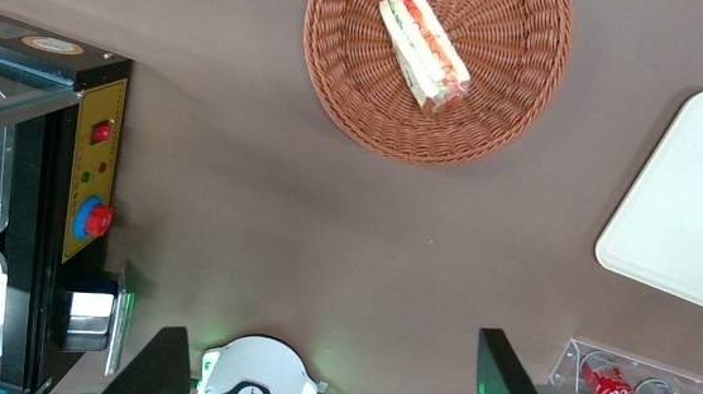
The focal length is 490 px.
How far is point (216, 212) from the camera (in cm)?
69.6
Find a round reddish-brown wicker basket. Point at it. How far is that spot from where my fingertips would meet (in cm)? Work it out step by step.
Where the fingertips would meet: at (337, 335), depth: about 16.3 cm
Round reddish-brown wicker basket: at (347, 72), depth: about 59.7 cm
Forward = object depth - fingertip depth = 59.7 - 16.3 = 43.4 cm
Right of the fingertips: about -2.0 cm
Down from the fingertips: about -18.1 cm
Straight-line distance = sqrt(forward^2 + right^2 + down^2) = sqrt(43.4^2 + (-2.0)^2 + (-18.1)^2) = 47.1 cm
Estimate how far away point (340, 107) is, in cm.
57.7
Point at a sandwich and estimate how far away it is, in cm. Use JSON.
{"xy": [424, 49], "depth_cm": 50.2}
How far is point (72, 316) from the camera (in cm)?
68.0
